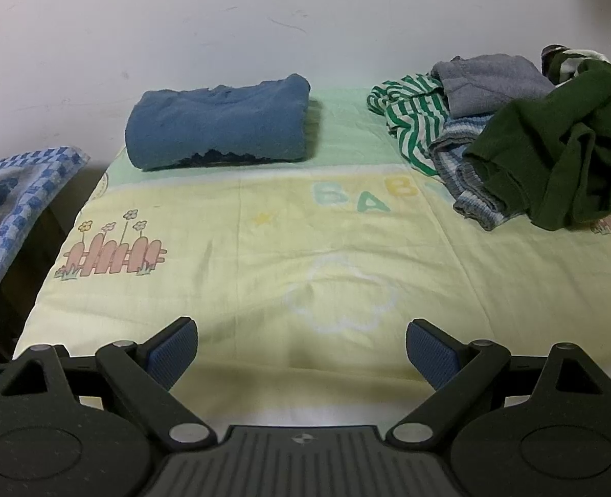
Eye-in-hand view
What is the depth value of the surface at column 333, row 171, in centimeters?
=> The camera is 46.2 cm from the surface at column 333, row 171.
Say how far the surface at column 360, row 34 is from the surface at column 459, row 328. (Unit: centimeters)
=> approx 48.2 cm
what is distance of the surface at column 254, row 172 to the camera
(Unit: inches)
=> That's 18.2 in.
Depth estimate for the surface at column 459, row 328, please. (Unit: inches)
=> 11.8 in or so.
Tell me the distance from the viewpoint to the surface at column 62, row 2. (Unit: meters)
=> About 0.445 m.
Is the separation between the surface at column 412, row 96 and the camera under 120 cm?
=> yes
